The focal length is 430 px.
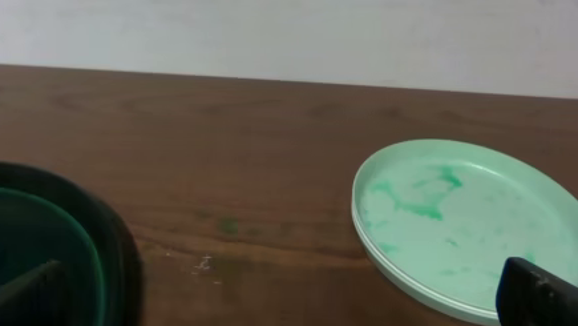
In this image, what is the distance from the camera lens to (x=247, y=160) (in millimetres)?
447

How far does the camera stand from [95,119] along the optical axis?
1.662 ft

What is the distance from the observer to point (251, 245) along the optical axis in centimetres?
34.6

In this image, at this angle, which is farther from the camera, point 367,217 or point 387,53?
point 387,53

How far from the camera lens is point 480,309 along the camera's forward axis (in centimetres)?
28.7

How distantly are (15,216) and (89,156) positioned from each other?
10.3 cm

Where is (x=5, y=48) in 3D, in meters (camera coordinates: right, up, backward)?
(-0.432, 0.174, -0.631)

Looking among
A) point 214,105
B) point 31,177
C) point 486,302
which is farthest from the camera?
point 214,105

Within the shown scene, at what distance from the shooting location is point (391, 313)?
29.9 cm

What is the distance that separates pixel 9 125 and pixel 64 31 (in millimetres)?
196

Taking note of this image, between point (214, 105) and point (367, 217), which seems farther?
point (214, 105)

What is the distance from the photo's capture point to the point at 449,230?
1.152 feet

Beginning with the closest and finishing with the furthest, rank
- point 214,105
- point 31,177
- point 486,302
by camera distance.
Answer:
point 486,302
point 31,177
point 214,105

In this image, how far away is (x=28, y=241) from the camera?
1.085 ft

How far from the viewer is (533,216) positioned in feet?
1.21

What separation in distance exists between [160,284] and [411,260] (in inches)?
7.23

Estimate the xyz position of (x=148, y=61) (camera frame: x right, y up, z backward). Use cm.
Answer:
(-20.9, 15.0, -62.6)

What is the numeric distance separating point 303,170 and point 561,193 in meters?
0.23

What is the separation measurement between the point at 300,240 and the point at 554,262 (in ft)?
0.62

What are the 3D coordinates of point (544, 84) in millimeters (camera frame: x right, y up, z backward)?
(354, 109, -600)

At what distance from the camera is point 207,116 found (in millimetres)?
522

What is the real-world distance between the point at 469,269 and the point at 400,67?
352 mm
